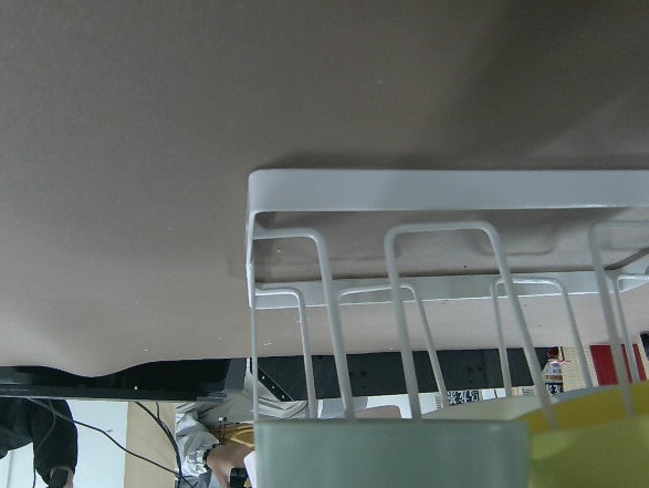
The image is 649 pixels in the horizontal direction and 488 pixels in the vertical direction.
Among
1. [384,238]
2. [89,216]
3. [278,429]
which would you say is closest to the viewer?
[278,429]

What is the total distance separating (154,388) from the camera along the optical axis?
557 mm

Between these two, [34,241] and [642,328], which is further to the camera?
[642,328]

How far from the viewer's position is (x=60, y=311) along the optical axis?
0.305 metres

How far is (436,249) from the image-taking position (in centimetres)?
24.7

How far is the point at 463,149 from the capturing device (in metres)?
0.159

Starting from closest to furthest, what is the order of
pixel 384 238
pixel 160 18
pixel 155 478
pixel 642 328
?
pixel 160 18
pixel 384 238
pixel 642 328
pixel 155 478

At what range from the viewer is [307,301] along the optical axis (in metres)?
0.283

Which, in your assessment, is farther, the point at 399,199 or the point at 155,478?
the point at 155,478

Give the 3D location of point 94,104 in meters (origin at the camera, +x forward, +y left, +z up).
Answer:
(0.126, 0.056, 0.034)

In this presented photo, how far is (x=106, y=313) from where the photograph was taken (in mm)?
319

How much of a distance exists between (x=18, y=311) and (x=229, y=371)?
302 millimetres

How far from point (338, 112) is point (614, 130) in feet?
0.284

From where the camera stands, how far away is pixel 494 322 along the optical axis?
0.450 meters

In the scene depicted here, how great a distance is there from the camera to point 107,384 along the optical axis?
539 millimetres

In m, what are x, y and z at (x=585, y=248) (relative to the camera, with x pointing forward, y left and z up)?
(0.263, -0.134, -0.002)

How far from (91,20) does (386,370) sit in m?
0.535

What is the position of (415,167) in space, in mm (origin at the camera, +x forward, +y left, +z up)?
(168, -30, 25)

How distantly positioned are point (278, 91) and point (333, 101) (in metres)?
0.015

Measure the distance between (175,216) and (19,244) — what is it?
6.7 cm

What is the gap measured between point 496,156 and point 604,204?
0.139 ft

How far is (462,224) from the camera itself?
0.627ft

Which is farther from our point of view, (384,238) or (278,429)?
(384,238)
